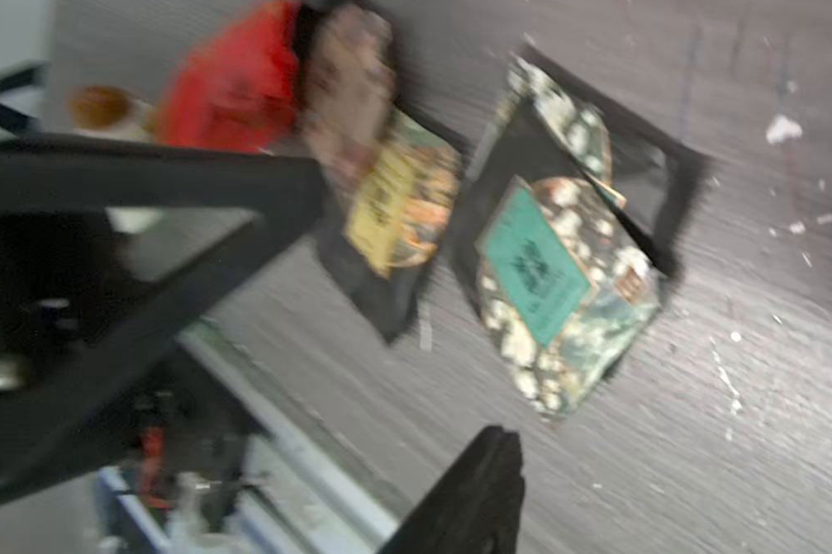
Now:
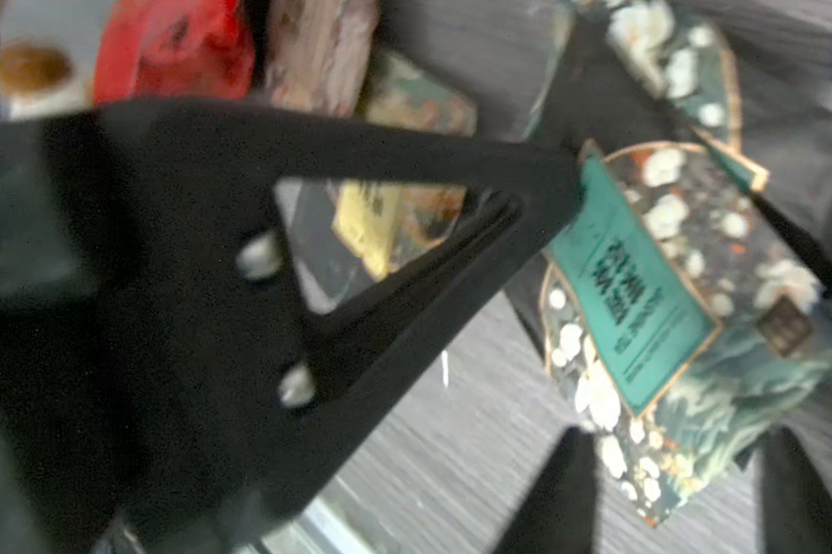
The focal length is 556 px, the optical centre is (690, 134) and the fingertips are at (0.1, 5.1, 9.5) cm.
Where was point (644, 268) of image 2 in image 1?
[549, 256]
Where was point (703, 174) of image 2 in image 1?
[589, 199]
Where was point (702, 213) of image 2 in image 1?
[588, 221]
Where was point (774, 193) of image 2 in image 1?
[628, 210]
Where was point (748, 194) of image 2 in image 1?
[614, 210]
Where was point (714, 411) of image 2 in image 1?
[591, 342]
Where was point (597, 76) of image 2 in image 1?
[527, 137]
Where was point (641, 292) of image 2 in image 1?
[547, 272]
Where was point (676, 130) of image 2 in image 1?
[574, 172]
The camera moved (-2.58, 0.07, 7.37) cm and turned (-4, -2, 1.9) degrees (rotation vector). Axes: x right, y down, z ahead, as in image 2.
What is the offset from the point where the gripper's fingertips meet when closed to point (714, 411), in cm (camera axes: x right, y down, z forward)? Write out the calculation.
Same point in image 1: (591, 342)
Lens distortion: small
Without the rotation = (591, 342) rotated by (4, 2, -1.9) degrees = (619, 301)
Parallax in y = 301 − 411 = -110 px
Pixels from centre = 301 − 134 = 167 px
Depth = (focal length × move down − pixels from centre × move ahead) ÷ parallax = (556 × 0.07 − 167 × 7.37) ÷ (-110) = (38.92 − 1230.79) ÷ (-110) = -1191.87 ÷ (-110) = 10.8 cm
Right of the camera ≈ 0.5 cm
Down from the camera ≈ 5.0 cm
Offset = (right, down, depth) − fingertips = (0.5, 5.0, 10.8) − (0.1, 5.1, 9.5) = (0.4, -0.1, 1.3) cm
If I closed now, would that point be between the fingertips? maybe
